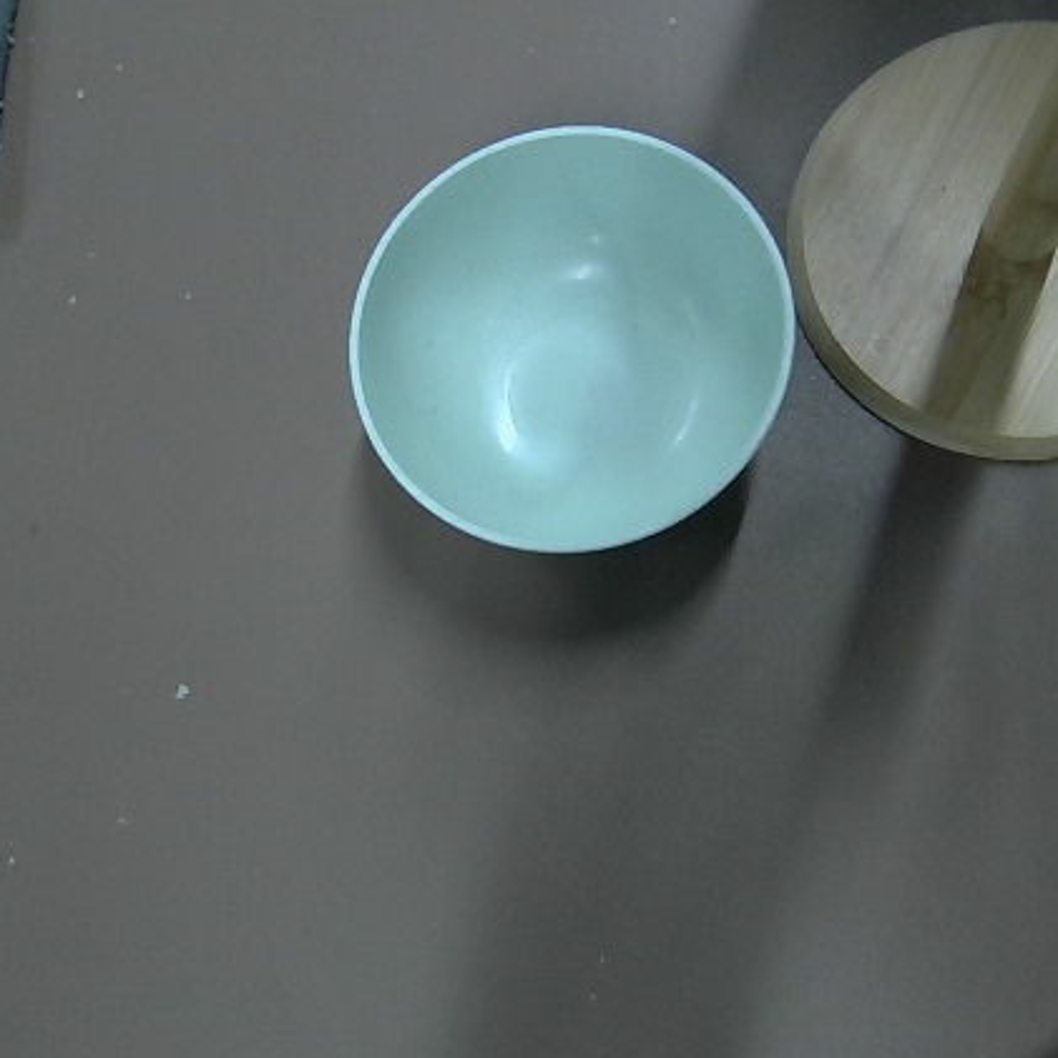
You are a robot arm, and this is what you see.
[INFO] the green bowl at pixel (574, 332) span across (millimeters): 133
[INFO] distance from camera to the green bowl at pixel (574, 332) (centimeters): 39
